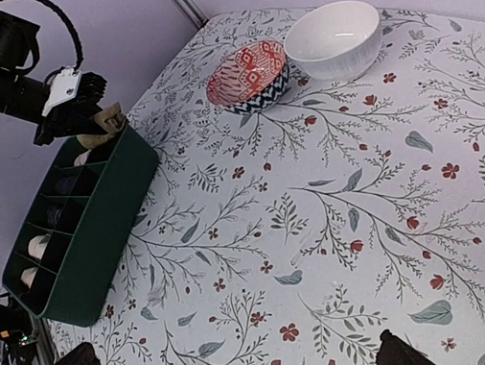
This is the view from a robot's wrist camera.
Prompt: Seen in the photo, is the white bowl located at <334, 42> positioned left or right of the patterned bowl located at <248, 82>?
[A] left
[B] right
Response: B

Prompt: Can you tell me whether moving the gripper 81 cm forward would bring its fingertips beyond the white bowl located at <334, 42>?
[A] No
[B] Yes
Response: B

